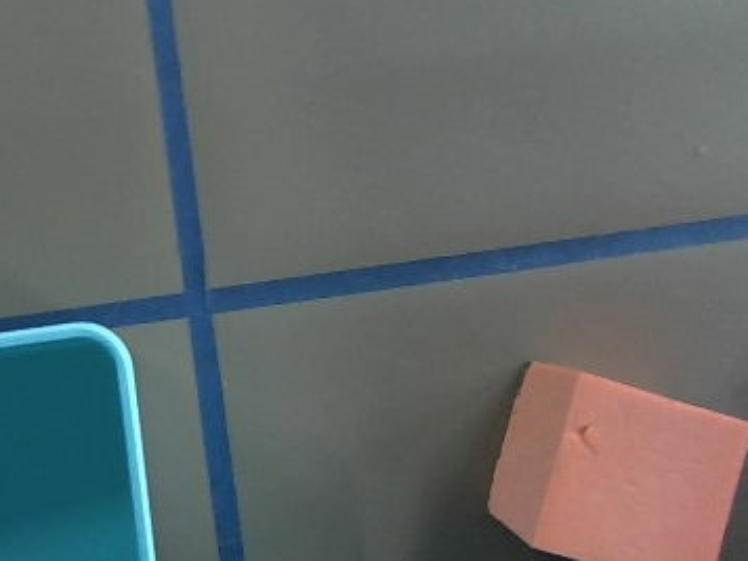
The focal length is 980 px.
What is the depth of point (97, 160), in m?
0.382
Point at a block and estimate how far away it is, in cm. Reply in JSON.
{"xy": [614, 473], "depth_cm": 32.8}
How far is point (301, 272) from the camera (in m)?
0.385
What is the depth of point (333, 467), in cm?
38.3
